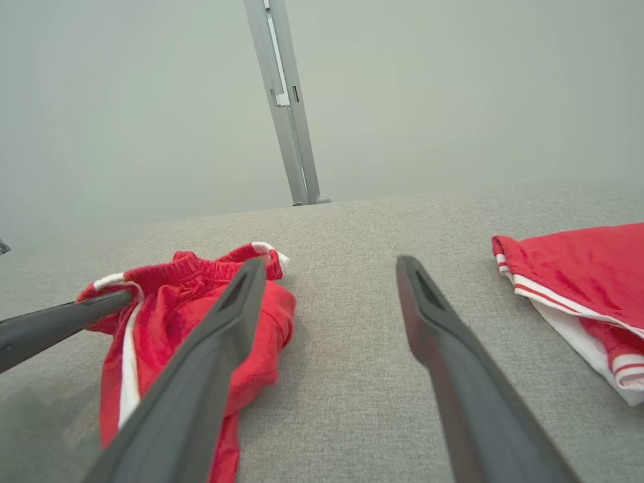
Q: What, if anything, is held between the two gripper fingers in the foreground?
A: Nothing appears to be held between the two foreground fingers, which are spread apart.
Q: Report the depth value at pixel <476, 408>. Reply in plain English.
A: Estimated at 63 millimeters.
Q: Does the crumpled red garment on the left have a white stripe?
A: Yes, it does.
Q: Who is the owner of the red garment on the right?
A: The photo cannot show that.
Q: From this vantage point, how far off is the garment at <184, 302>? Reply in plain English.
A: Approximately 249 millimeters.
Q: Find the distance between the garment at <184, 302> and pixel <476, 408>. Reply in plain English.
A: Estimated: 229 millimeters.
